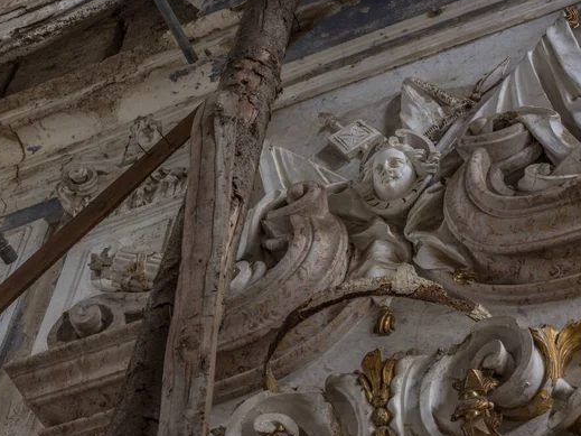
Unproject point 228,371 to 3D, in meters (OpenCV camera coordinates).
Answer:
(-0.16, 0.39, 2.53)

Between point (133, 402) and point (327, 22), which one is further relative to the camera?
point (327, 22)

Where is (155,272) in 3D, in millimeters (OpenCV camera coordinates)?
(-413, 167, 3013)

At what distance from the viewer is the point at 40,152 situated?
4558mm

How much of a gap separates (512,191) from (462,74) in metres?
1.15

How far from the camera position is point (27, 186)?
4.43 m

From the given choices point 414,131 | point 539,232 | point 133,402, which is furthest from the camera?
point 414,131

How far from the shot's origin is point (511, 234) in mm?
2498

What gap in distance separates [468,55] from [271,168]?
3.07 feet

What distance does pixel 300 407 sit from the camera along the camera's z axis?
7.16 feet

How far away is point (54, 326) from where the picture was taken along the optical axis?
3031mm

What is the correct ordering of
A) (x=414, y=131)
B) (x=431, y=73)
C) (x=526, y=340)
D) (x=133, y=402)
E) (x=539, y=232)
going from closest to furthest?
(x=133, y=402), (x=526, y=340), (x=539, y=232), (x=414, y=131), (x=431, y=73)

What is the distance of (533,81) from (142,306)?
142 cm

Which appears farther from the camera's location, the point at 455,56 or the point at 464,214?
the point at 455,56

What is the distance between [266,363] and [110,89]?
8.47ft

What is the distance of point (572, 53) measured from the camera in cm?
317

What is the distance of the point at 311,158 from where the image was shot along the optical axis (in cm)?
360

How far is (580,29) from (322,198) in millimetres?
1270

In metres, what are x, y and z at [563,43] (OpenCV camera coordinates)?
(0.89, -0.57, 3.25)

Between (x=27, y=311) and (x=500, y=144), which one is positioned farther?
(x=27, y=311)

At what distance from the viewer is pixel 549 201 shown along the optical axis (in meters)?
2.48

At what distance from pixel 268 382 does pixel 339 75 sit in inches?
79.2

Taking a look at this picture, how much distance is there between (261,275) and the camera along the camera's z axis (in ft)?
8.88
